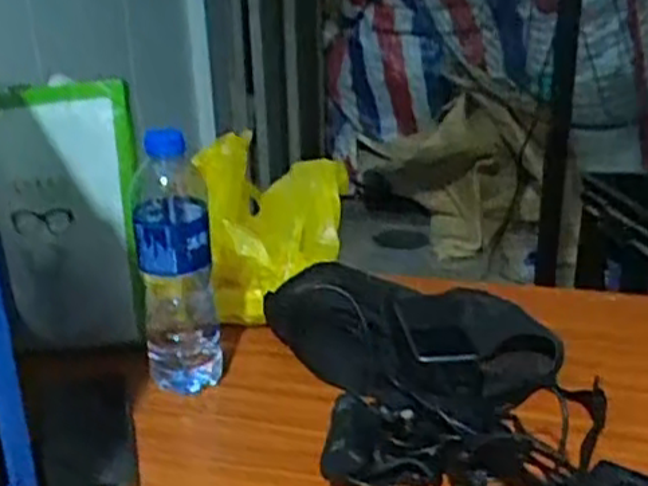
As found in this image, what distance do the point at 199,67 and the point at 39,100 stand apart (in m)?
1.398

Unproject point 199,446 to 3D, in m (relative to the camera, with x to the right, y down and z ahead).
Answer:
(-0.102, 0.166, 0.672)

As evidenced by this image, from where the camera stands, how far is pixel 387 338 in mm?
778

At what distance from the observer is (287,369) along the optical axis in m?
0.790

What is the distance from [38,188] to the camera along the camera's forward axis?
0.786 metres

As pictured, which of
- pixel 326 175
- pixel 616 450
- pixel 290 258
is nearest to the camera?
pixel 616 450

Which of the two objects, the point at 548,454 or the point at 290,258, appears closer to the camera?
the point at 548,454

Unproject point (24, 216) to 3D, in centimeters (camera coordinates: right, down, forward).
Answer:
(-29.1, -2.5, 79.7)

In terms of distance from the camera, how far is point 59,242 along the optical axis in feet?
2.555

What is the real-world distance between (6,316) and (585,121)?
135.3 cm

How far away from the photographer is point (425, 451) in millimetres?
594

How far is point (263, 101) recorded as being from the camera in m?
1.965

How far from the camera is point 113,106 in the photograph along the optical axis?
29.17 inches

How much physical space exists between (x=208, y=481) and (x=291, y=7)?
1.298 meters

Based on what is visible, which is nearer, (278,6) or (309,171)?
(309,171)

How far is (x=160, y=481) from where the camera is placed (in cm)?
63.0

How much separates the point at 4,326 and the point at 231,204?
532mm

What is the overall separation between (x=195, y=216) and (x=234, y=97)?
56.30 inches

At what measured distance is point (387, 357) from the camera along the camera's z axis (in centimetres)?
76.2

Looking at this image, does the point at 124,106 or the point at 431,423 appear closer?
the point at 431,423

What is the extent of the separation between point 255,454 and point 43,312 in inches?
10.54

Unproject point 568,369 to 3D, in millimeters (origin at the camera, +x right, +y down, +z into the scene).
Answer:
(223, 116, 756)

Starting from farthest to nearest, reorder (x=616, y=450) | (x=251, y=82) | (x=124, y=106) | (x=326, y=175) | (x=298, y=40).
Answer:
1. (x=251, y=82)
2. (x=298, y=40)
3. (x=326, y=175)
4. (x=124, y=106)
5. (x=616, y=450)
